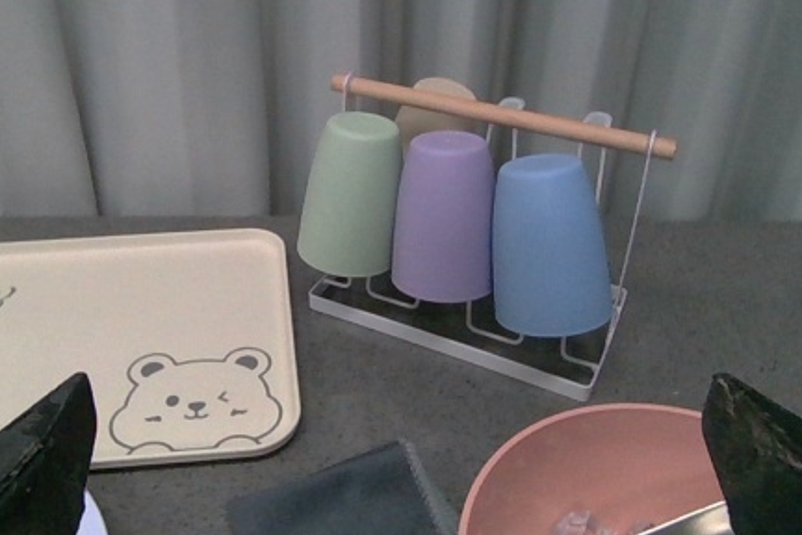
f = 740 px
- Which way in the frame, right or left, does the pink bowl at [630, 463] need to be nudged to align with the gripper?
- Left.
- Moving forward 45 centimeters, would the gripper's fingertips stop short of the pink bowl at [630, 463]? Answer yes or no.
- No.
